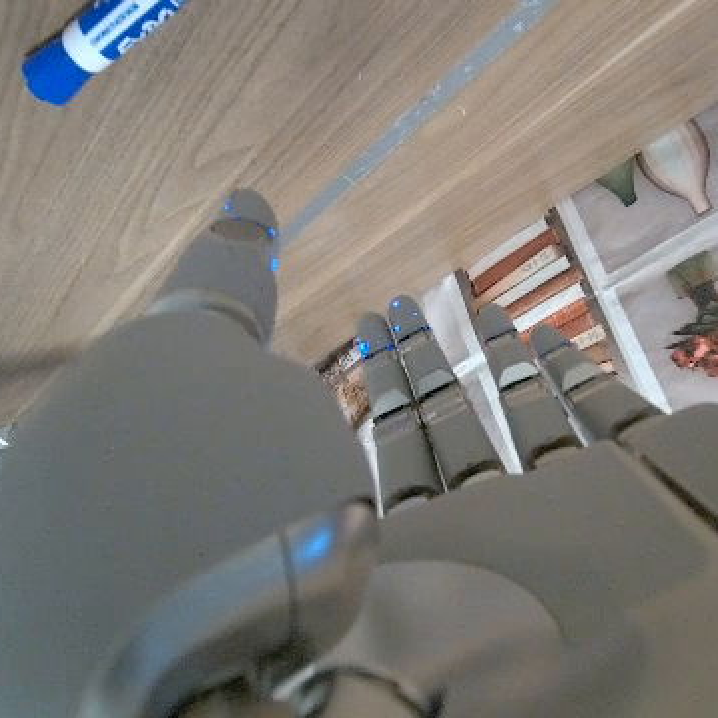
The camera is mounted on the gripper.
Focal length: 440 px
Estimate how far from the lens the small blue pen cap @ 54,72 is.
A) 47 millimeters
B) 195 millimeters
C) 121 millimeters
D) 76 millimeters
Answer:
B
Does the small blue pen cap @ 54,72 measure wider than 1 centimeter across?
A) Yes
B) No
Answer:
A
